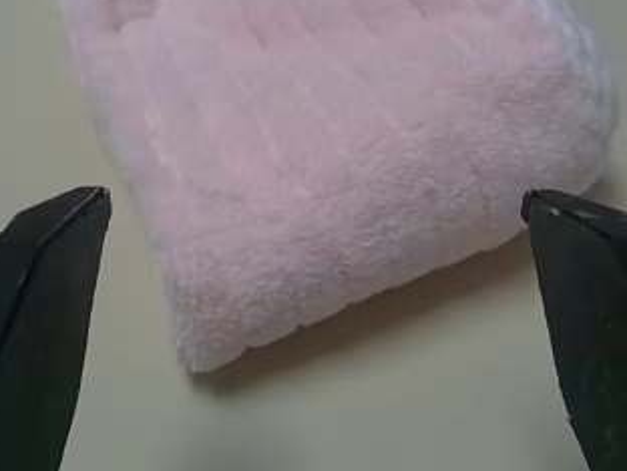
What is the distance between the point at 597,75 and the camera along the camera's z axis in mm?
189

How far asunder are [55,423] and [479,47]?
132 mm

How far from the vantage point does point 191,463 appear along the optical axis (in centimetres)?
17.1

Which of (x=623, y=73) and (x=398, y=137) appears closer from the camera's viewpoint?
(x=398, y=137)

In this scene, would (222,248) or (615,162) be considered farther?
(615,162)

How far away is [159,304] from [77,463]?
0.042 meters

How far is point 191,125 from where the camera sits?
189mm

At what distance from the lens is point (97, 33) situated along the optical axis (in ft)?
0.698

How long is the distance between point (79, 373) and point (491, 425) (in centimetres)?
10.4

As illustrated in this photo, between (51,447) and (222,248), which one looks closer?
(51,447)

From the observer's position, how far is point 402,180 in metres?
0.177

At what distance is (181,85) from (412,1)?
0.063 metres

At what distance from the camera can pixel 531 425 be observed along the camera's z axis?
0.607 ft

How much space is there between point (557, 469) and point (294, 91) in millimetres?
101

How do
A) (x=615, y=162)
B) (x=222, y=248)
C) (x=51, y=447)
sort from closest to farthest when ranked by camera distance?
(x=51, y=447) < (x=222, y=248) < (x=615, y=162)

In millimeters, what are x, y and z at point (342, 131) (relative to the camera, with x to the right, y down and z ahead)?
(6, -24, 182)

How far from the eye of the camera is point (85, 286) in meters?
0.114

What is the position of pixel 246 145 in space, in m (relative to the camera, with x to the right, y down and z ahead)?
(-0.016, -0.021, 0.183)

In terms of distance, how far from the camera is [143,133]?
0.191 m

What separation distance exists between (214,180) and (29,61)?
0.101 m

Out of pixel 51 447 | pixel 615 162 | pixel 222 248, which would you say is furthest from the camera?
pixel 615 162

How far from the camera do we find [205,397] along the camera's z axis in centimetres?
18.1

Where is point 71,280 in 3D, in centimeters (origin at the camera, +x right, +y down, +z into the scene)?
(-3.3, 0.6, 10.7)
